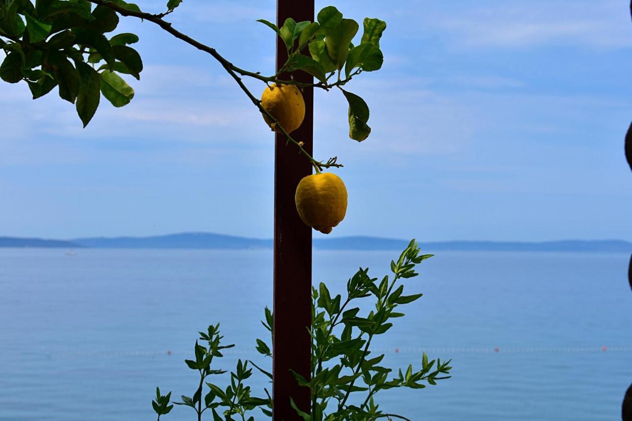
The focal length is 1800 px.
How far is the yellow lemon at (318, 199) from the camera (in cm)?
259.3
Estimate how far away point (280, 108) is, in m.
2.629
